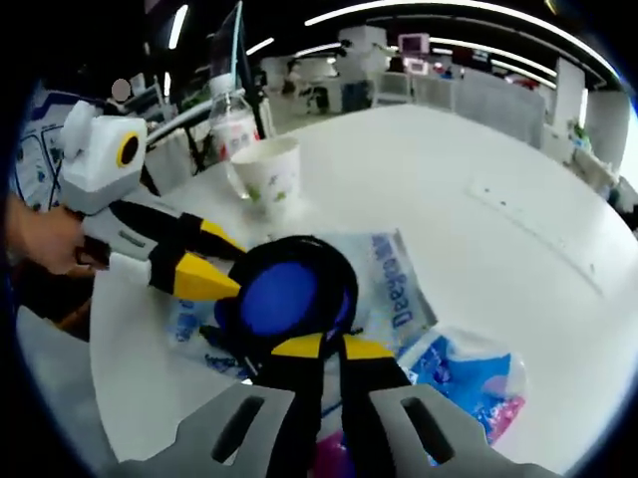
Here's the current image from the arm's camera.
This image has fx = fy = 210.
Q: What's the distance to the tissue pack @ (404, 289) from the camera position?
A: The depth is 13.6 centimeters.
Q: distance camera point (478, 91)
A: Point (478, 91) sits about 59.6 centimeters away.
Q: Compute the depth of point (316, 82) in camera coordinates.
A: Estimated at 318.4 centimeters.
